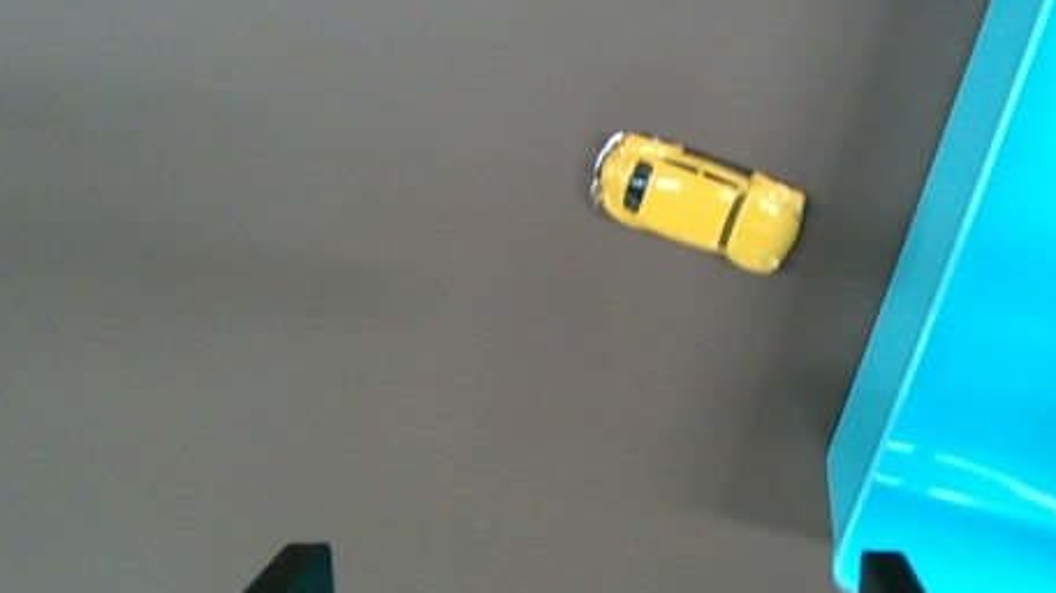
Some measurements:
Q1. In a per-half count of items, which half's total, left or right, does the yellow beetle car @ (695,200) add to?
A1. right

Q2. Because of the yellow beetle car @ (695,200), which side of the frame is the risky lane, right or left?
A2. right

